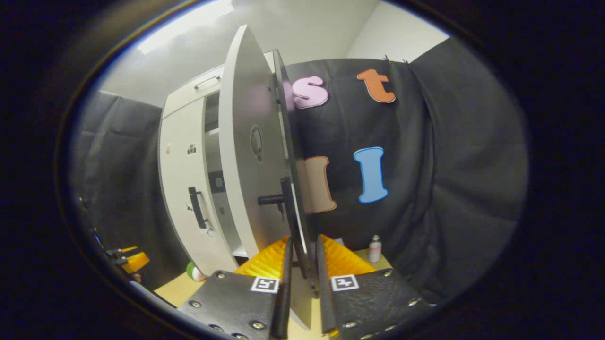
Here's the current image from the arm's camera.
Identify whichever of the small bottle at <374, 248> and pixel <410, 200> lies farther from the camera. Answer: Pixel <410, 200> is deeper.
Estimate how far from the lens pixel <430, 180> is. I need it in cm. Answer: That's 65.2 cm.
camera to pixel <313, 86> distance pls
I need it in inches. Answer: Looks like 28.2 in.
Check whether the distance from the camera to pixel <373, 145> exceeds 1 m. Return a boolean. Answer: false
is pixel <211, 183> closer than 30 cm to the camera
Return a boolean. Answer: false
